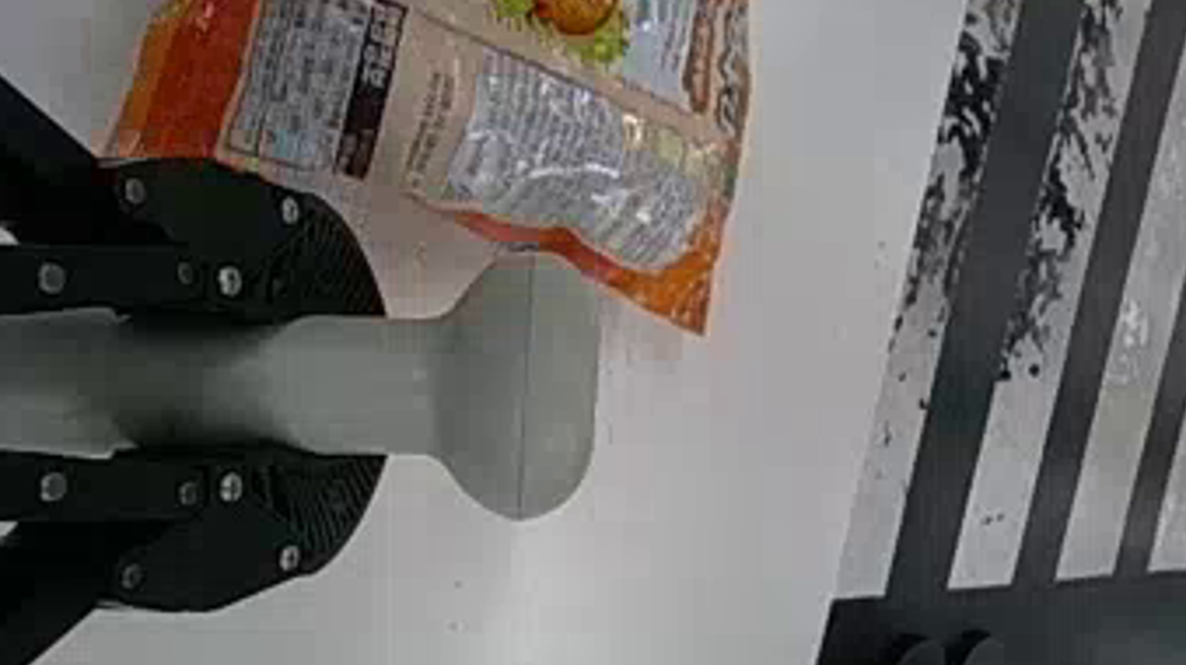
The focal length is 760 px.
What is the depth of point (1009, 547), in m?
2.379
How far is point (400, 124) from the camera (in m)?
0.228
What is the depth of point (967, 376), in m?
2.047
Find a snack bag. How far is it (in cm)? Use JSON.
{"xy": [306, 82], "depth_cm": 21.6}
